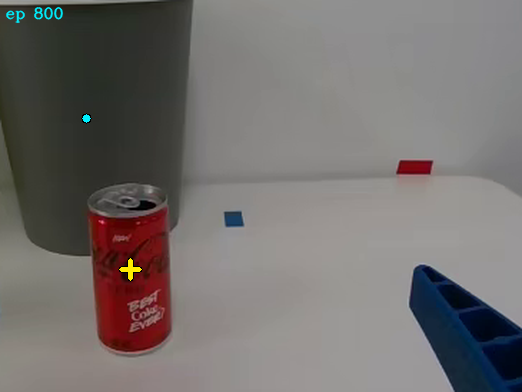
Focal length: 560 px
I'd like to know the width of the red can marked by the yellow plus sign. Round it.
5 cm
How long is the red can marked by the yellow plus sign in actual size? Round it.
11 cm
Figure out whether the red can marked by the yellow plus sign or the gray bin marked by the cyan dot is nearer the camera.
the red can
